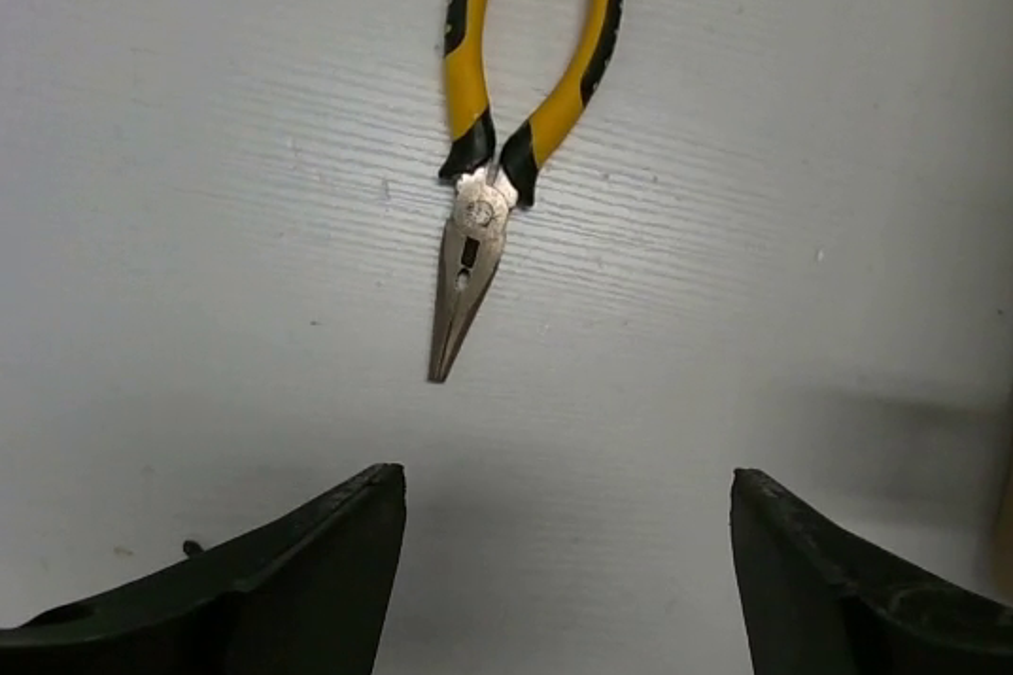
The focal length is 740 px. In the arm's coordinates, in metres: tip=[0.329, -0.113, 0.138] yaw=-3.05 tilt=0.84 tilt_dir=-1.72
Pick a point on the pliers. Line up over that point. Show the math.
Pliers: at (494, 186)
Where the gripper would land: (490, 419)
Gap right in the image ≈ 0.002 m
Gap up in the image ≈ 0.082 m
Image right, in the arm's axes = (cos(yaw), sin(yaw)) = (cos(-3.05), sin(-3.05)) = (-0.996, -0.091)
Image up, in the arm's axes = (-sin(yaw), cos(yaw)) = (0.091, -0.996)
Move = gap right × image right + gap up × image up = 0.002 × (-0.996, -0.091) + 0.082 × (0.091, -0.996) = (0.005, -0.082) m
Goal = tip + move = (0.329, -0.113) + (0.005, -0.082) = (0.334, -0.195) m
Distance to move = √(0.005² + (-0.082)²) = 0.082 m
Lined up already (within 0.02 m)? 0.082 ≥ 0.02, so no
